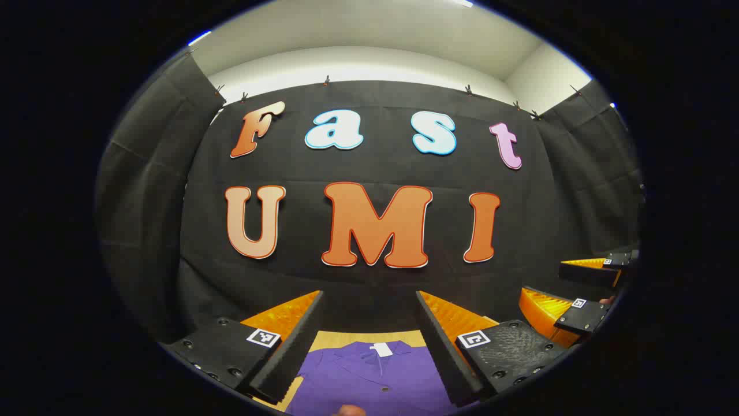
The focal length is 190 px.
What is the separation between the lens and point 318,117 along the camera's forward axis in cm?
71.2

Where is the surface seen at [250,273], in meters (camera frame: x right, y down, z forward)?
(-0.509, 0.300, 0.631)

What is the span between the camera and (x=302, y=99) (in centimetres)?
73.2

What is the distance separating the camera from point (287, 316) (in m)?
0.095

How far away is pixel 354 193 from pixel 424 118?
0.489m

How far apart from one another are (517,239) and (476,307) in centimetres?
38.8

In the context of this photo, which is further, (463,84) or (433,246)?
(463,84)

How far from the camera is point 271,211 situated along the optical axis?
0.641m

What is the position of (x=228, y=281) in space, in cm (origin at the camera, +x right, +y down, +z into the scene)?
(-66.4, 37.1, 62.4)

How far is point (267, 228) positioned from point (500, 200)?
97.0 cm

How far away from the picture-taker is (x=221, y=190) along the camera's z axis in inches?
26.06

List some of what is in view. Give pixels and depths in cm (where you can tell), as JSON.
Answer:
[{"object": "purple garment", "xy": [369, 375]}, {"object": "wooden table", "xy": [369, 337], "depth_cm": 63.6}]

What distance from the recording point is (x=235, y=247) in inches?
24.98

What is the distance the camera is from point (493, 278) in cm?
60.7

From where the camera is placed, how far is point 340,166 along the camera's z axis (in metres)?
0.667

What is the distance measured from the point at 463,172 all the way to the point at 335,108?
650 millimetres
